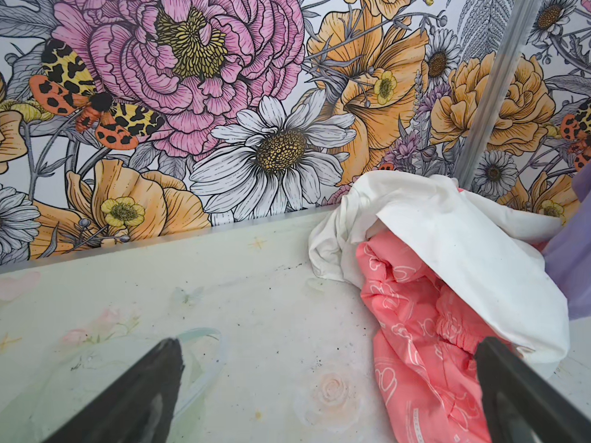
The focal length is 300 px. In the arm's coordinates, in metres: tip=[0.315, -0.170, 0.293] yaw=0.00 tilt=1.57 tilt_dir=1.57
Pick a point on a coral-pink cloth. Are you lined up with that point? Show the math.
Coral-pink cloth: pixel (429, 337)
Spot straight below the gripper: below the picture
Error right in the picture ≈ 0.164 m
Error up in the picture ≈ 0.203 m
Picture right, in the arm's axes = (cos(yaw), sin(yaw)) = (cos(0.00), sin(0.00)) = (1.000, 0.000)
Picture up, in the arm's axes = (-sin(yaw), cos(yaw)) = (0.000, 1.000)
Move = error right × picture right + error up × picture up = 0.164 × (1.000, 0.000) + 0.203 × (0.000, 1.000) = (0.164, 0.203) m
Goal = tip + move = (0.315, -0.170) + (0.164, 0.203) = (0.479, 0.033) m
Length of the move = √(0.164² + 0.203²) = 0.261 m
Lined up (within 0.02 m)? 0.261 ≥ 0.02, so no
